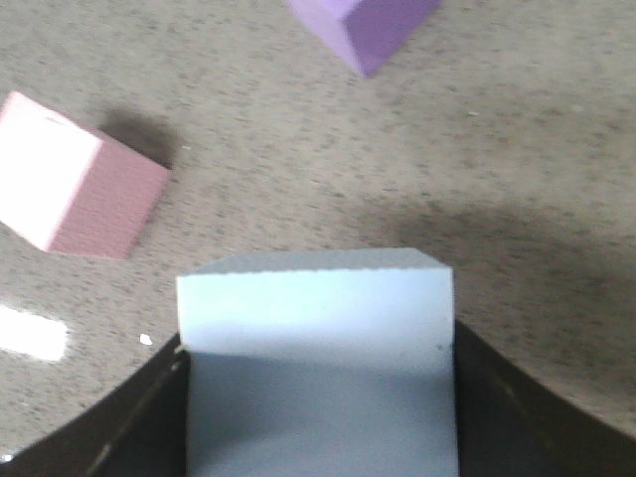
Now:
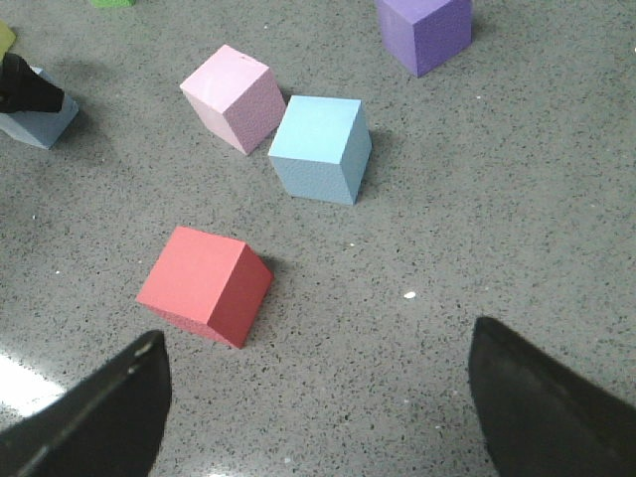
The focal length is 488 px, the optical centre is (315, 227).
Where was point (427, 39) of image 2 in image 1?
[374, 27]
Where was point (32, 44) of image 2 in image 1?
out of view
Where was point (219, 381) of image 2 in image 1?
out of view
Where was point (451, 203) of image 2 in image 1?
hidden
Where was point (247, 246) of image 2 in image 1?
out of view
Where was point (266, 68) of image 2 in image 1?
[95, 143]
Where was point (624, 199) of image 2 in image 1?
out of view
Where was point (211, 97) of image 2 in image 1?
[14, 216]
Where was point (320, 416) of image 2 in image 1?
out of view
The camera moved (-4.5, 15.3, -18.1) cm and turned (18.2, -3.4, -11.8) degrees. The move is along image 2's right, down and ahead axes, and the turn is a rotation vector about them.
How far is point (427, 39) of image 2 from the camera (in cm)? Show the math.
In image 1: (374, 27)
Lens distortion: small
Without the rotation = (374, 27) rotated by (-18.2, 3.4, 11.8) degrees = (421, 208)
Disparity in y = 208 - 39 = 169 px
Pixels from centre = 208 - 227 = -19 px
Depth = (focal length * move down - pixels from centre * move ahead) / disparity = (488 * 15.3 - (-19) * (-18.1)) / 169 = (7466.4 - 343.9) / 169 = 7122.5 / 169 = 42.1 cm
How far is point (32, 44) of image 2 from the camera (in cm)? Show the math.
In image 1: out of view, so can't triangulate
Depth by eye: about 64.6 cm
